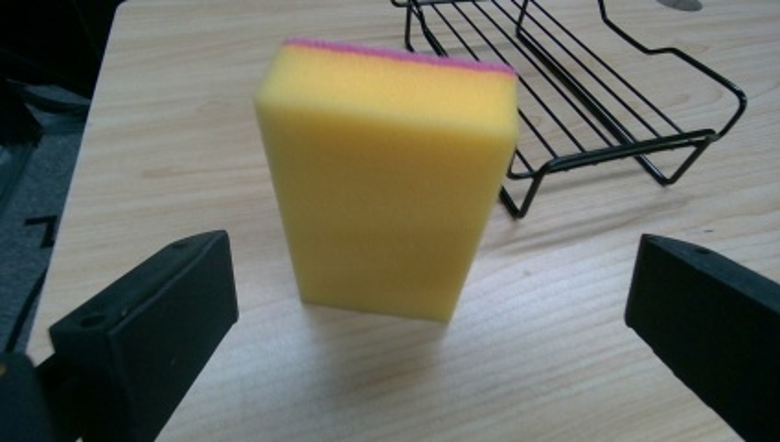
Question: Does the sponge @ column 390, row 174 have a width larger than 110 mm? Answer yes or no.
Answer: No

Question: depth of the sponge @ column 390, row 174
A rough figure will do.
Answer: 114 mm

